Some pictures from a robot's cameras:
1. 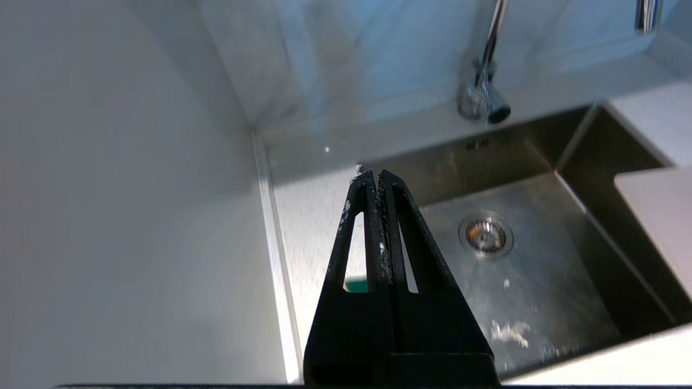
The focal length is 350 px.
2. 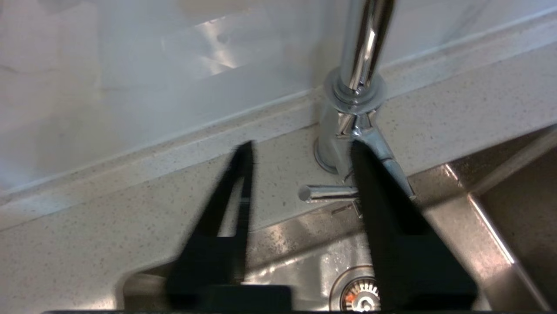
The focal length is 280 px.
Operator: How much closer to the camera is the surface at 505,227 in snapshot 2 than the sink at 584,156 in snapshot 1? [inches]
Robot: 13.5 inches
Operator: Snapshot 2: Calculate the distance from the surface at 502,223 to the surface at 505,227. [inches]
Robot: about 0.3 inches
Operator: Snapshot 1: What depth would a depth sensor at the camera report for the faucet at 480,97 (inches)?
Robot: about 25.2 inches
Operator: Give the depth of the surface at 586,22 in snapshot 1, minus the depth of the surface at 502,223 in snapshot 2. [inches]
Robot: 9.5 inches
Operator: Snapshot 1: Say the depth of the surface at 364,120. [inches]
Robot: about 27.3 inches
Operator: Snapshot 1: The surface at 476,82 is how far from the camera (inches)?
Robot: about 25.0 inches
